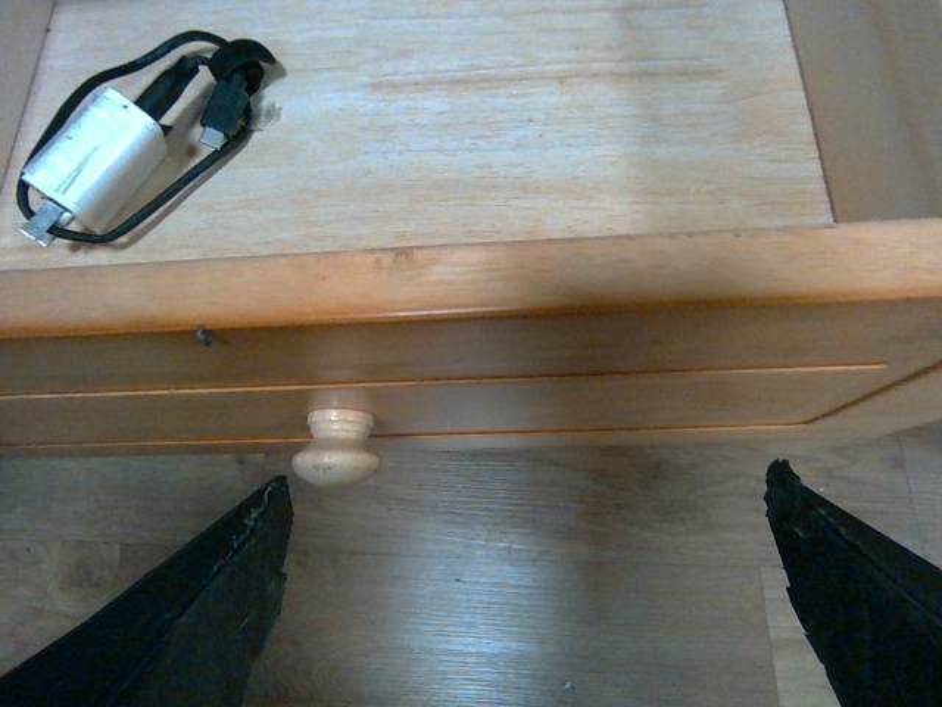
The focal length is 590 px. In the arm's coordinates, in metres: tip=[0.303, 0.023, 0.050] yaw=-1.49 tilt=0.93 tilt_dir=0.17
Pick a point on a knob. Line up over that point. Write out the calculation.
Knob: pixel (334, 460)
Going straight down, the gripper lands at: (541, 582)
Offset right in the image ≈ -0.051 m
Offset up in the image ≈ 0.018 m
Image right, in the arm's axes = (cos(yaw), sin(yaw)) = (cos(-1.49), sin(-1.49)) = (0.081, -0.997)
Image up, in the arm's axes = (-sin(yaw), cos(yaw)) = (0.997, 0.081)
Move = offset right * image right + offset up * image up = -0.051 * (0.081, -0.997) + 0.018 * (0.997, 0.081) = (0.014, 0.052) m
Goal = tip + move = (0.303, 0.023) + (0.014, 0.052) = (0.317, 0.075) m
Distance to move = sqrt(0.014^2 + 0.052^2) = 0.054 m
Already lined up (within 0.02 m)? 0.054 >= 0.02, so no
